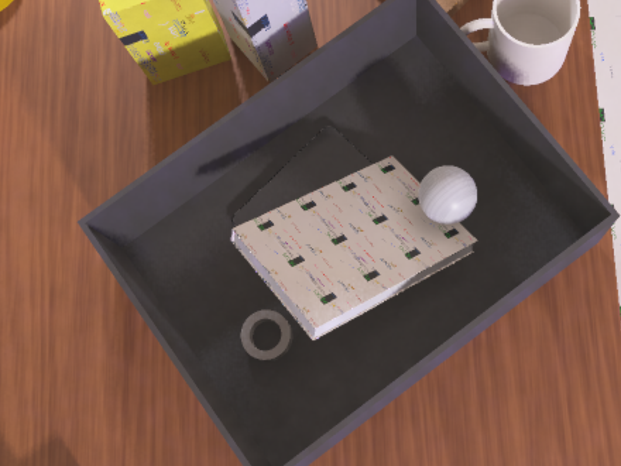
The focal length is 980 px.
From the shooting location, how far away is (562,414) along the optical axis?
0.959 meters

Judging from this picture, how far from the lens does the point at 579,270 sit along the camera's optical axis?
987mm

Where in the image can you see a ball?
(448, 195)

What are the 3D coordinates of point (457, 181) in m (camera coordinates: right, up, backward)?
(0.139, 0.048, -0.922)

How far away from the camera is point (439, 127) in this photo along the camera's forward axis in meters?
1.032

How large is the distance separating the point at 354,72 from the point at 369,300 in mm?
273

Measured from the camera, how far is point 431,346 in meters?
0.984

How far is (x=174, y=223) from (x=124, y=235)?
0.178 ft

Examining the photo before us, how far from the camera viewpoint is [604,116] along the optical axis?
1.724 m

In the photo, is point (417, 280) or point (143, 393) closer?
point (417, 280)

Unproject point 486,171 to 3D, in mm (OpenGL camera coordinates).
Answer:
(183, 64, -1017)

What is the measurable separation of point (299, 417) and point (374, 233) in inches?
7.85

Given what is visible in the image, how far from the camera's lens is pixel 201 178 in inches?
40.02

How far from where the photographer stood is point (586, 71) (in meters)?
1.031

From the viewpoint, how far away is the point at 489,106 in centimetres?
99.3

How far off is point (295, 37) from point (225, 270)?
25.2 cm

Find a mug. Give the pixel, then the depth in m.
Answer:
(532,21), 1.046 m
